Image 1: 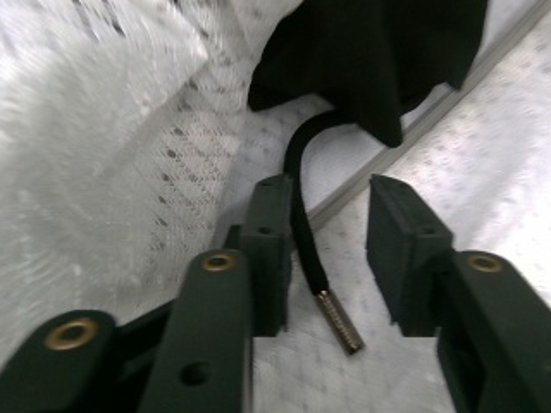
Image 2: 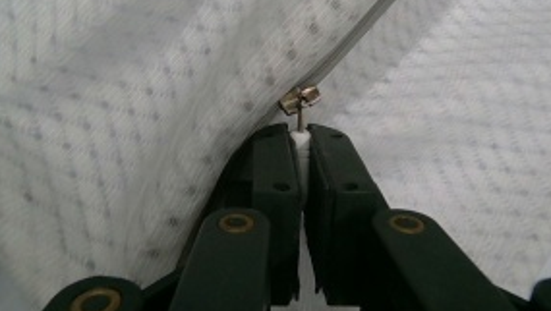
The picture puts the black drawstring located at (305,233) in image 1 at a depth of 108 mm.
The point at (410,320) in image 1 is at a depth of 76 mm.
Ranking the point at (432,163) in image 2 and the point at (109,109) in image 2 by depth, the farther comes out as the point at (432,163) in image 2.
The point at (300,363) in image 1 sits 114 mm from the camera.
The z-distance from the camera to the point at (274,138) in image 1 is 134 mm.
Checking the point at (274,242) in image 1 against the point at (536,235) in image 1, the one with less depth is the point at (274,242) in image 1.
